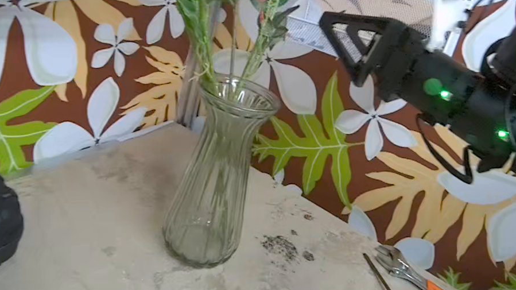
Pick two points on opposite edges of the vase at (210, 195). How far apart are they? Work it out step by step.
Actual size ≈ 22.3 cm
Edges: (190, 264), (245, 79)
Size in pixels = √((245 - 190)² + (264 - 79)²) = 193 px
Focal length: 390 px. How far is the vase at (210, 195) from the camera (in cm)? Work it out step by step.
Distance from the camera = focal length × actual size / size in pixels = 390 × 22.3 / 193 = 45.1 cm
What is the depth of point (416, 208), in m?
0.69
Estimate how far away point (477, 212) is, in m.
0.64
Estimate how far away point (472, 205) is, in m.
0.64
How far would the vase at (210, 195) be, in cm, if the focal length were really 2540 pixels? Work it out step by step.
Distance from the camera = focal length × actual size / size in pixels = 2540 × 22.3 / 193 = 293.5 cm
